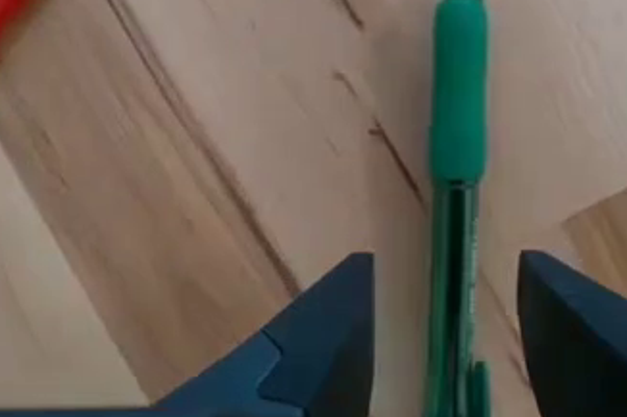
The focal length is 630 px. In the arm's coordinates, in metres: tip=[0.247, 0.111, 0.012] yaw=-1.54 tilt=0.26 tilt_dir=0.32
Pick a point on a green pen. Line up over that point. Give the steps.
Green pen: pixel (456, 379)
Where the gripper would land: (453, 251)
Gap right in the picture ~ 0.001 m
Gap up in the picture ~ -0.027 m
Picture right, in the arm's axes = (cos(yaw), sin(yaw)) = (cos(-1.54), sin(-1.54)) = (0.031, -1.000)
Picture up, in the arm's axes = (-sin(yaw), cos(yaw)) = (1.000, 0.031)
Move = gap right * picture right + gap up * picture up = 0.001 * (0.031, -1.000) + (-0.027) * (1.000, 0.031) = (-0.027, -0.002) m
Target = tip + move = (0.247, 0.111) + (-0.027, -0.002) = (0.220, 0.109) m
Length of the move = sqrt((-0.027)**2 + (-0.002)**2) = 0.027 m
Lined up before the move (within 0.02 m)? 0.027 >= 0.02, so no
